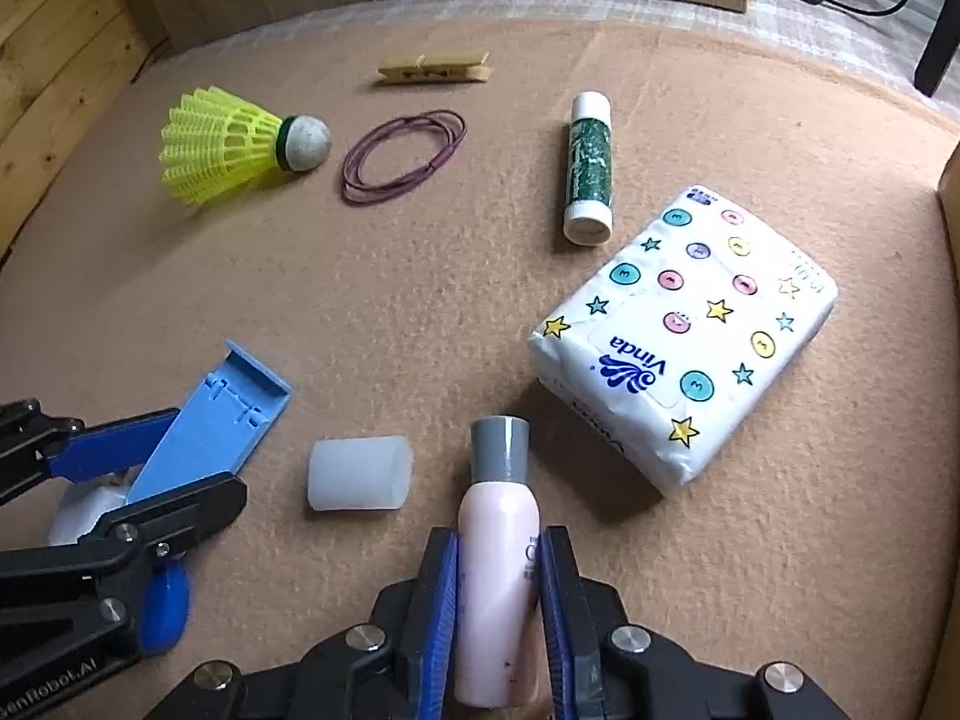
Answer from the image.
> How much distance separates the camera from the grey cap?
Roughly 13 cm from the viewpoint.
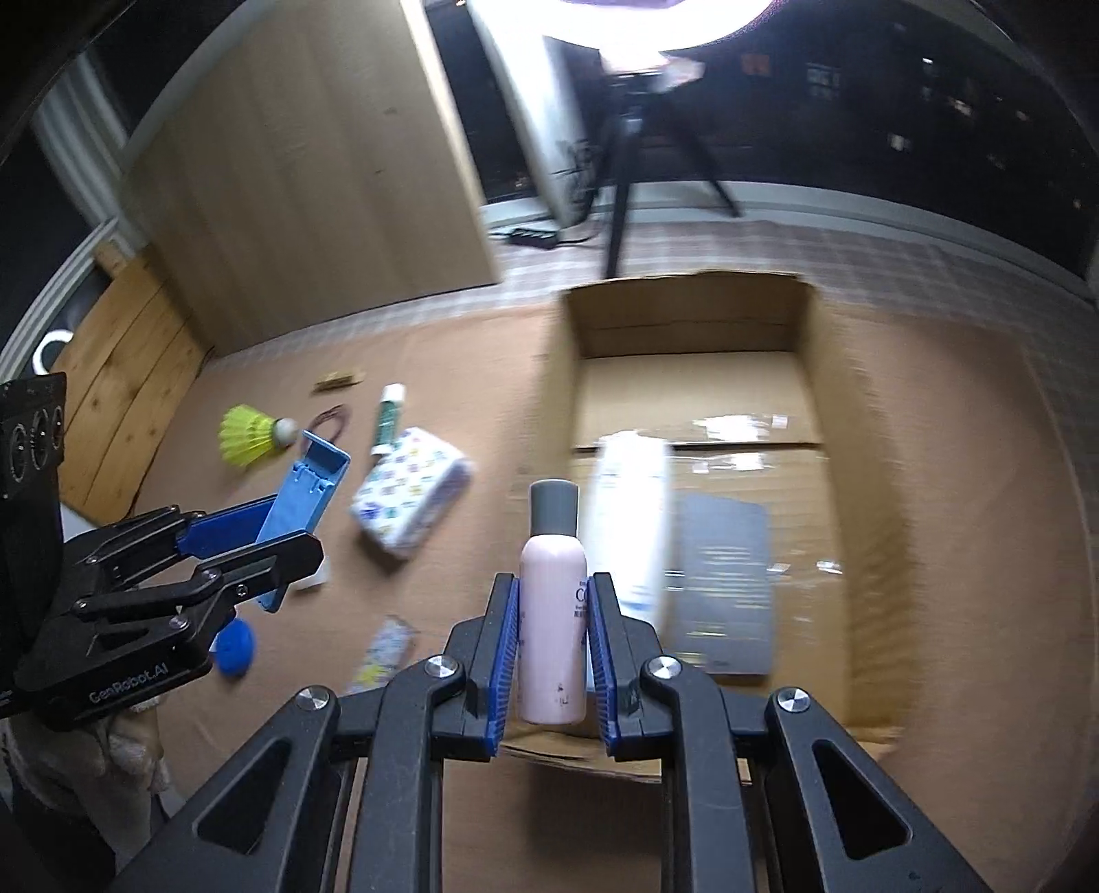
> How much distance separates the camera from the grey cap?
Roughly 13 cm from the viewpoint.
